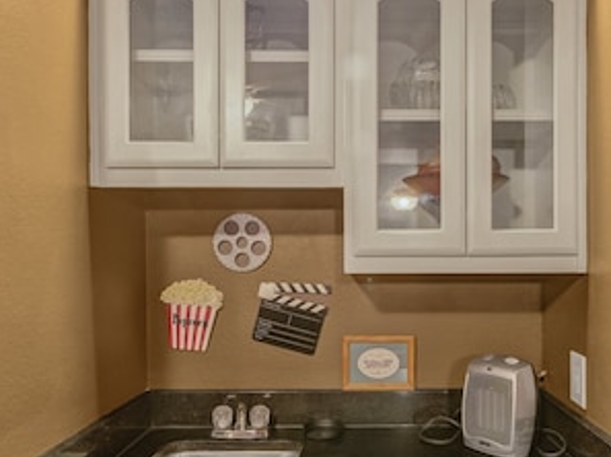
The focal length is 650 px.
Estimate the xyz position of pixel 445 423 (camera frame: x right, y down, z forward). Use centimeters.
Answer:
(42, 58, 188)

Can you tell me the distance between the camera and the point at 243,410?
1.91 meters

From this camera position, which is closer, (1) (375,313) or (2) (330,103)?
(2) (330,103)

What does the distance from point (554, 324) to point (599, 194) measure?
1.57 ft

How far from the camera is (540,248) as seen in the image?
1.58 m

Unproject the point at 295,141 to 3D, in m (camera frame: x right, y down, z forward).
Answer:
(-0.02, -0.22, 1.65)

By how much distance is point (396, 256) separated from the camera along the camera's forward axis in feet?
5.31

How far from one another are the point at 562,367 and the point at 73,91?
1449 mm

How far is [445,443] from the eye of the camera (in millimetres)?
1780

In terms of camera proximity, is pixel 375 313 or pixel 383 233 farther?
pixel 375 313

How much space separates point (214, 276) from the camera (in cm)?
202

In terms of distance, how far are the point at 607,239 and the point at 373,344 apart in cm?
79

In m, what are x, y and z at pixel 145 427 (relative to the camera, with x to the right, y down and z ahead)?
(-0.48, 0.60, 1.95)

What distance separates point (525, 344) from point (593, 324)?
1.50ft

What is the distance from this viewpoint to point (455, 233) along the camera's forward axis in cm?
160

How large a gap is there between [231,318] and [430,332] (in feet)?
2.04

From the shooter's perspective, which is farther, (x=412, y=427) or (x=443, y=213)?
(x=412, y=427)

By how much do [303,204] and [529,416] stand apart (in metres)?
0.89

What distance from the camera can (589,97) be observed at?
1.58 metres

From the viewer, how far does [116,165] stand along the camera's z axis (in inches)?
64.9

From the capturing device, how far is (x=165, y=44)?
168 centimetres
